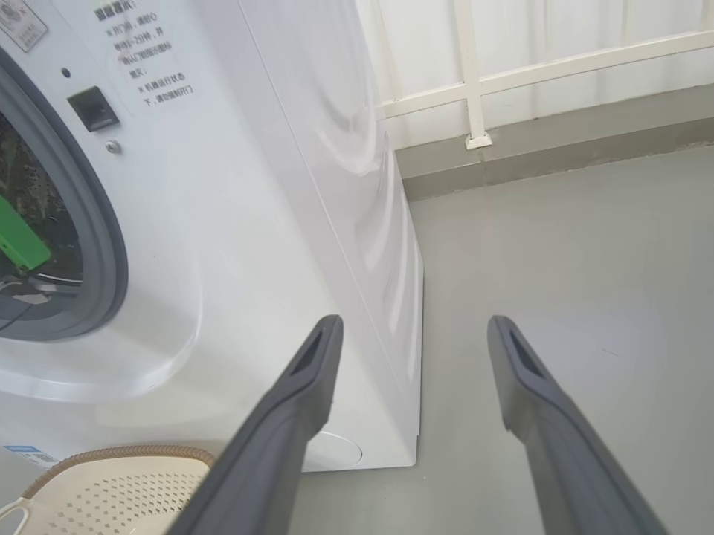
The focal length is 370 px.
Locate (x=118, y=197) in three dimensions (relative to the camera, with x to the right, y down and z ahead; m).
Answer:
(-0.155, -0.046, 0.257)

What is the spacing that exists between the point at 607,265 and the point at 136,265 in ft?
2.139

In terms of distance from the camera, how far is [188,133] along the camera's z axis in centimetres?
20.1

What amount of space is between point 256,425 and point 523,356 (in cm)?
6.2

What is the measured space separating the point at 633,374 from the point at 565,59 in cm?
74.2

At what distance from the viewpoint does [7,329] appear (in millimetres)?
378

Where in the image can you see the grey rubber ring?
(102, 245)

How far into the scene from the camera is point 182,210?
238mm

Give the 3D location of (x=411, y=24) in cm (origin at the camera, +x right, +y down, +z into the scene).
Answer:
(12.2, -55.1, 80.7)

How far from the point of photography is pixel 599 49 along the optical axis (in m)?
0.797

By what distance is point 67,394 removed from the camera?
0.412 meters

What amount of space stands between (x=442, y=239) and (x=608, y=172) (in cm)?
43.5

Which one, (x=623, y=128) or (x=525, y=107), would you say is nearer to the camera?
(x=623, y=128)

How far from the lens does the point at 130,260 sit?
292 mm

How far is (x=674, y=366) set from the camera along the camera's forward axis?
0.407 m

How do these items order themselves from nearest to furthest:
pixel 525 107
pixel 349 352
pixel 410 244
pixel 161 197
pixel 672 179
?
pixel 161 197 → pixel 349 352 → pixel 410 244 → pixel 672 179 → pixel 525 107

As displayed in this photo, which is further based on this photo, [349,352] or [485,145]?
[485,145]

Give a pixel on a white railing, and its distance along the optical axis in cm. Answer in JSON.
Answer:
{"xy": [597, 59], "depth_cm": 78.0}

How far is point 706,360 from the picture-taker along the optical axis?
15.63 inches
